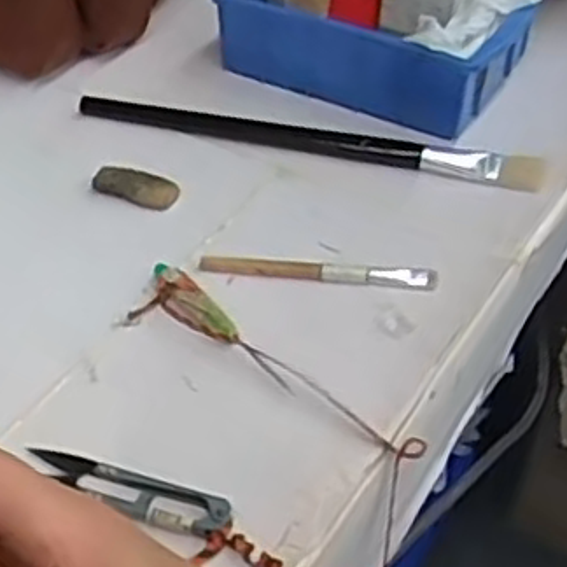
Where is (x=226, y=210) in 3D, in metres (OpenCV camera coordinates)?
(-0.034, -0.044, 0.611)

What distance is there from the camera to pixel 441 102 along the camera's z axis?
67.1 centimetres

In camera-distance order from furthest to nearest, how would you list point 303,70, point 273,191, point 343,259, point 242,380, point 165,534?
1. point 303,70
2. point 273,191
3. point 343,259
4. point 242,380
5. point 165,534

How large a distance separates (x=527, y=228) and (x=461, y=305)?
8.4 centimetres

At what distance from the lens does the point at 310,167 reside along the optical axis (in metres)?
0.66

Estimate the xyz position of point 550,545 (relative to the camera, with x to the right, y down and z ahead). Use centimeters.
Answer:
(30.7, 30.1, 121.4)

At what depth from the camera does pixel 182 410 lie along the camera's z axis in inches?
19.97

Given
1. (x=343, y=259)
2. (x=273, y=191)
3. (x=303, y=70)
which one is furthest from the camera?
(x=303, y=70)

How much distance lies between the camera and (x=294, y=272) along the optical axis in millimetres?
571

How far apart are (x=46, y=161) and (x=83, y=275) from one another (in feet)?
0.34

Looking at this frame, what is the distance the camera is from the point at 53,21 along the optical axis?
70.6 centimetres

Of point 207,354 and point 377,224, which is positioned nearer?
point 207,354

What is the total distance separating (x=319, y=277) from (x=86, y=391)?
145mm

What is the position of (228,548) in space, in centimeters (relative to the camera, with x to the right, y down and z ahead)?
(-2.4, 11.3, 44.2)

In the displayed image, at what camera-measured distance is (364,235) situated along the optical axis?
0.59 meters

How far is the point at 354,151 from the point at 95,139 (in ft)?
0.56

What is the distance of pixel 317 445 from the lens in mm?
485

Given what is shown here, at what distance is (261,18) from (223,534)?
1.250 feet

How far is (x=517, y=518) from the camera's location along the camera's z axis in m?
1.20

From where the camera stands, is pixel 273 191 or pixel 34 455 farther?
pixel 273 191

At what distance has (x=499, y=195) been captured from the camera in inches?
24.97

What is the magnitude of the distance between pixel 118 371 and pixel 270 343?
79 mm

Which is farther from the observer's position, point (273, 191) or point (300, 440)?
point (273, 191)
